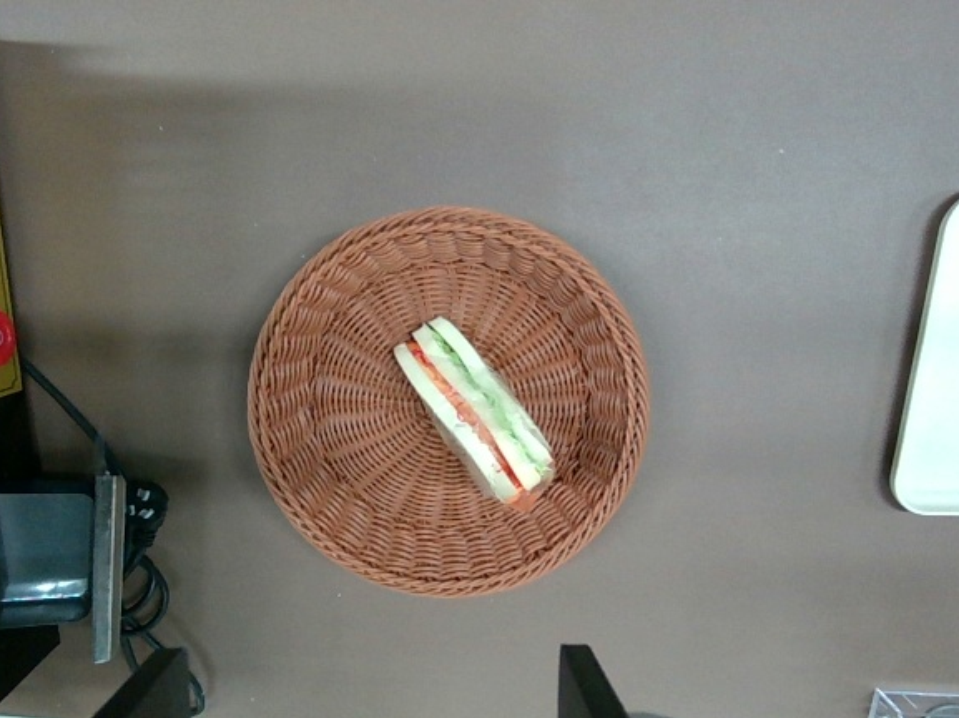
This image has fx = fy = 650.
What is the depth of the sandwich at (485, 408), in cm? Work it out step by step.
Physical span ~ 5.3 cm
Edges: (446, 438), (508, 391)
Apparent span = sqrt((508 - 446)**2 + (438 - 391)**2) = 78 px
Depth = focal length * physical span / apparent span = 650 * 5.3 / 78 = 44.2 cm
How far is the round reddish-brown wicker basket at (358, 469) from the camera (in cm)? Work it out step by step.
Physical span ~ 29.0 cm
Edges: (271, 312), (626, 490)
Apparent span = sqrt((626 - 271)**2 + (490 - 312)**2) = 397 px
Depth = focal length * physical span / apparent span = 650 * 29.0 / 397 = 47.5 cm
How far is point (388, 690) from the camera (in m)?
0.59
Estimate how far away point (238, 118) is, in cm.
47.3
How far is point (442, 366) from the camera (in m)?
0.46
